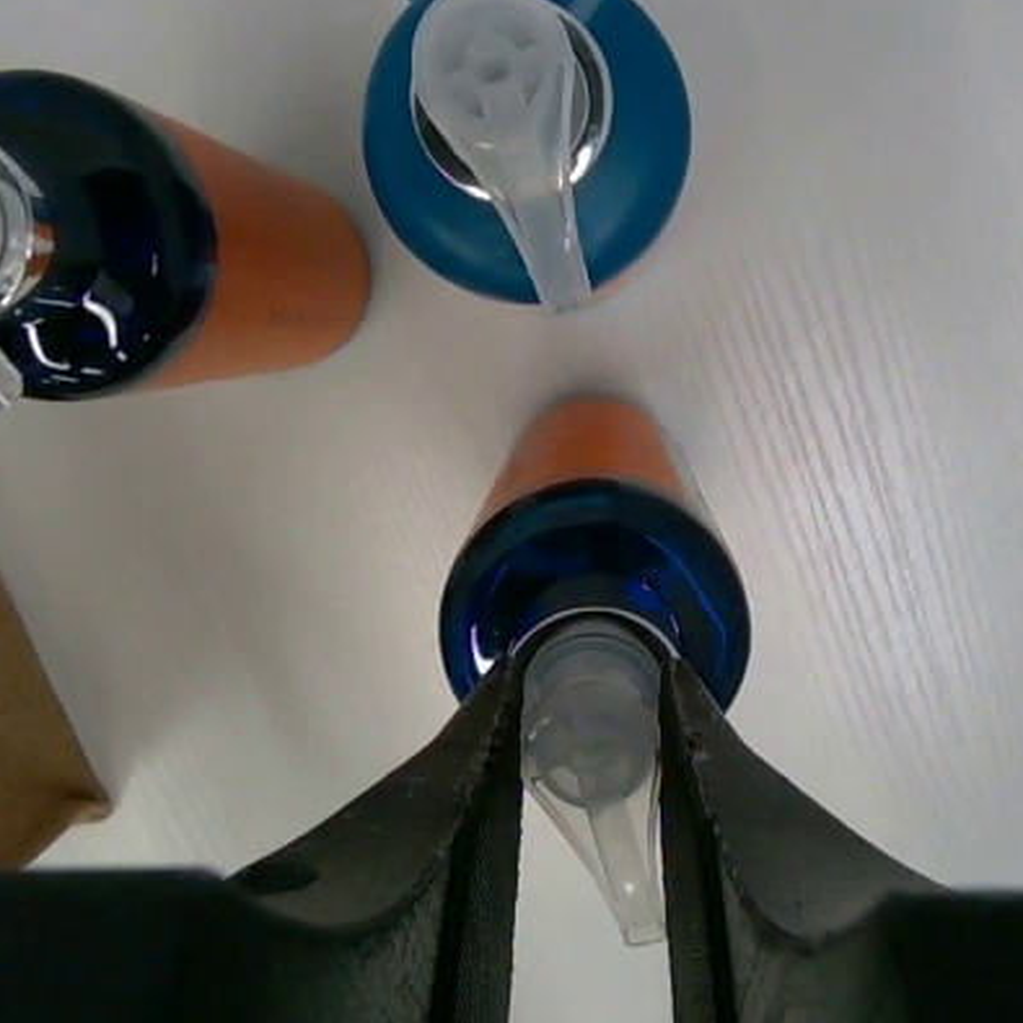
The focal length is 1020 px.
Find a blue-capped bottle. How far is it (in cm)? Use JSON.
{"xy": [529, 138], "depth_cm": 12.5}
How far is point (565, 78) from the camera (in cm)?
12.3
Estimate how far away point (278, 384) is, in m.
0.308
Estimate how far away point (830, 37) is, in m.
0.288
